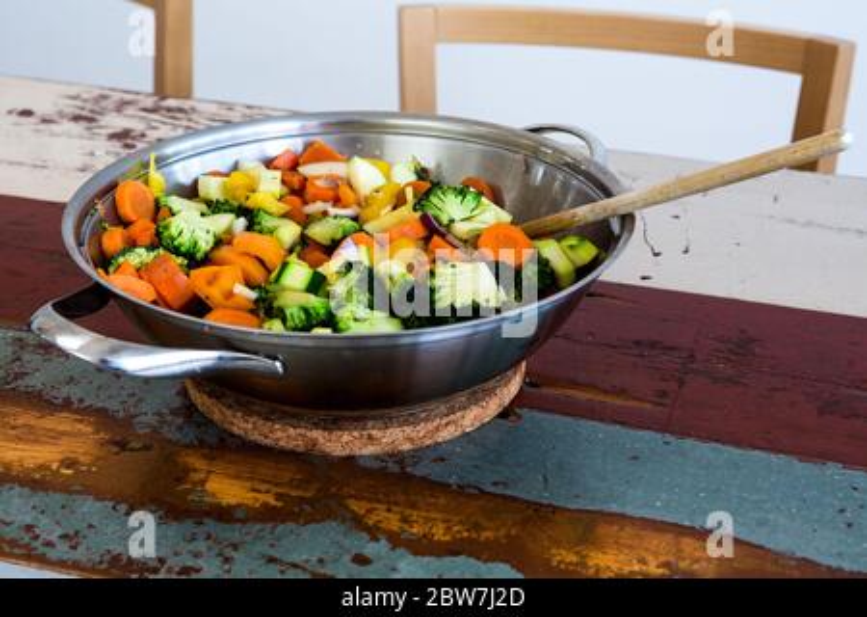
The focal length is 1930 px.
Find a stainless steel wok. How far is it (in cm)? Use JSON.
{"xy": [338, 355], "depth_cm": 103.3}
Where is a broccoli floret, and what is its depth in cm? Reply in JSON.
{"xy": [141, 257], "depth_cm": 115.4}
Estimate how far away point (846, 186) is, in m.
1.485
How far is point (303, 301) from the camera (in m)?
1.104
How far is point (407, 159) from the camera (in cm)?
131.3
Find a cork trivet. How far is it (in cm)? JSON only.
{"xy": [357, 423], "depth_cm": 112.8}
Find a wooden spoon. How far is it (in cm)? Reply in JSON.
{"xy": [694, 184], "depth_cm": 111.7}
